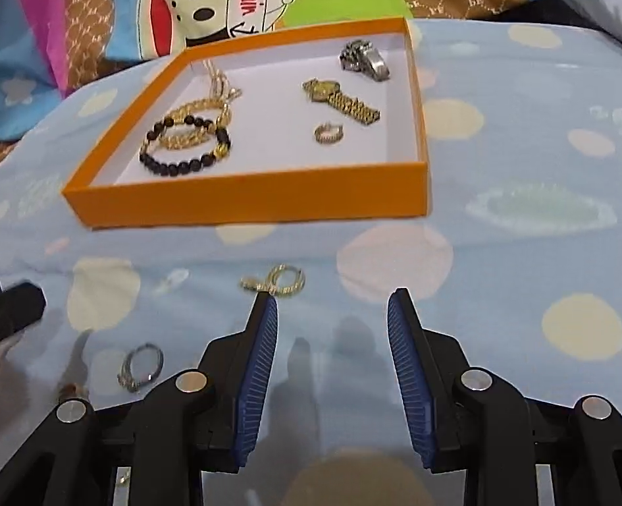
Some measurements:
Locate the orange tray with one point. Don't guess: give "n/a" if it isn't shown. Answer: 258,196
What's the range from the camera to the silver watch? Don't guess: give "n/a" if it isn't shown. Answer: 11.2 inches.
